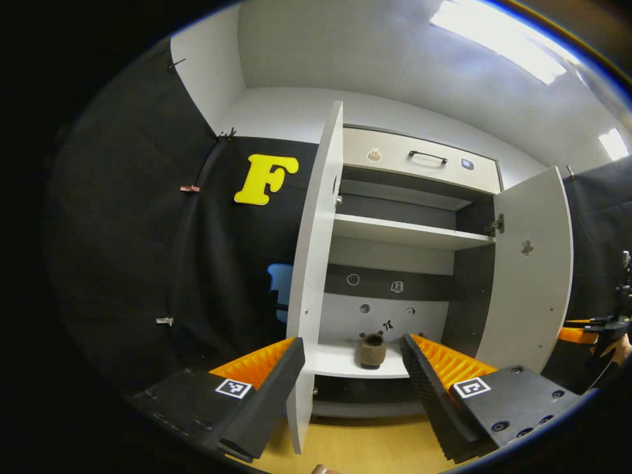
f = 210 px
Prompt: From this vantage point, how far off is the brown shoe at column 370, row 351?
Response: 47.6cm, roughly.

Prompt: Estimate how far from the lens the white shoe cabinet at column 417, row 156 is.
Response: I'd estimate 49.9cm.

Prompt: depth from camera for the point at column 333, row 380
Response: Roughly 62.2cm.

Prompt: For this image, determine the depth of the point at column 274, row 203.
Response: 95.2cm or so.

